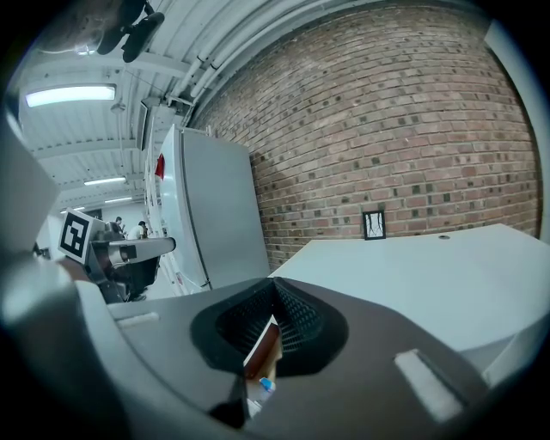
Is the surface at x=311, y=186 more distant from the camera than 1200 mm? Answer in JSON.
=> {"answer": false}
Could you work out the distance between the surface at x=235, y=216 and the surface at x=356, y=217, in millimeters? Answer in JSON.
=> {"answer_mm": 709}
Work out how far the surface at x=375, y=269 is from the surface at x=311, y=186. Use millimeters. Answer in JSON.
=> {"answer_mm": 556}
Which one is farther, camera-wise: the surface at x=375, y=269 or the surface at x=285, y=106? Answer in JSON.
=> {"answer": "surface at x=285, y=106"}
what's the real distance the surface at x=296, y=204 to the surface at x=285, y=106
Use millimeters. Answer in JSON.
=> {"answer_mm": 705}
